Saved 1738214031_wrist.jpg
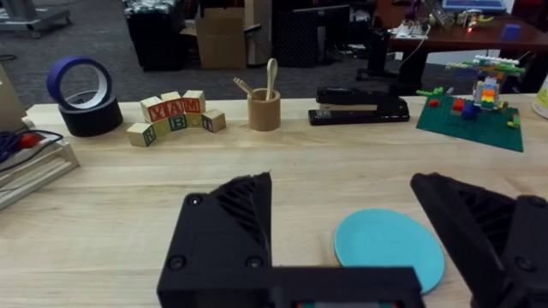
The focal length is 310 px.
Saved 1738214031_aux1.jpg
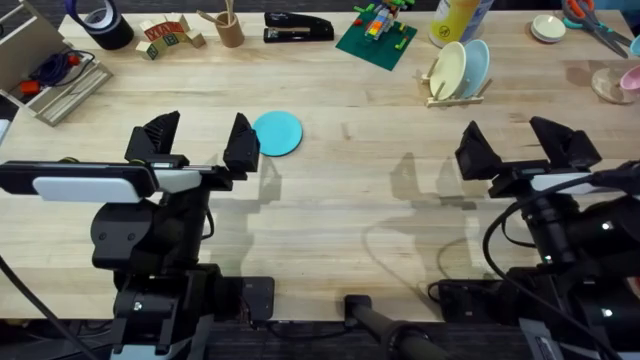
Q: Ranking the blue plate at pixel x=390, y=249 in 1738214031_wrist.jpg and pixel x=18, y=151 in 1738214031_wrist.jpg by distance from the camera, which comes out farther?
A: pixel x=18, y=151 in 1738214031_wrist.jpg
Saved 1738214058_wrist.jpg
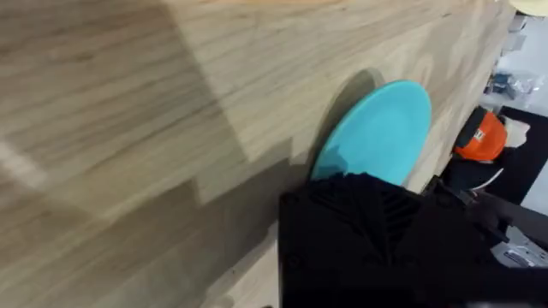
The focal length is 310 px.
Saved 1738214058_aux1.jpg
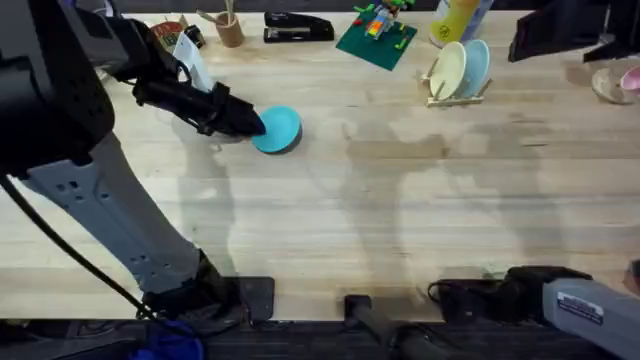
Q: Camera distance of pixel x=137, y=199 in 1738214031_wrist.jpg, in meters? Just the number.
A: 0.424
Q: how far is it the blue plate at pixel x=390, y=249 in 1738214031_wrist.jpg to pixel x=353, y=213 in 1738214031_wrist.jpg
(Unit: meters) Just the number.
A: 0.060
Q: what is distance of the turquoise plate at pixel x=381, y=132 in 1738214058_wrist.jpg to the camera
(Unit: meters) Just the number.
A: 0.201
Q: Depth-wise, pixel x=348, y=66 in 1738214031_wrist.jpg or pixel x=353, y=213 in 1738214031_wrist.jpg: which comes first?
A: pixel x=353, y=213 in 1738214031_wrist.jpg
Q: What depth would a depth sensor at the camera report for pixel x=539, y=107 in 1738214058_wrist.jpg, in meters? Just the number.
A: 2.153
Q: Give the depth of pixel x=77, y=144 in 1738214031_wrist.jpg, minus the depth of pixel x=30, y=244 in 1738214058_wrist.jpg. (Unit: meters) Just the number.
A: 0.461
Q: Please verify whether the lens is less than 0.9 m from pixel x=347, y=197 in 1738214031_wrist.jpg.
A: Yep
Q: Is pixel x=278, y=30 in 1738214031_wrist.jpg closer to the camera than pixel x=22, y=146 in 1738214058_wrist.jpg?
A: Nope
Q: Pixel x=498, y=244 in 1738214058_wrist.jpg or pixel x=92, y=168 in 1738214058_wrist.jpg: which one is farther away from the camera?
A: pixel x=498, y=244 in 1738214058_wrist.jpg
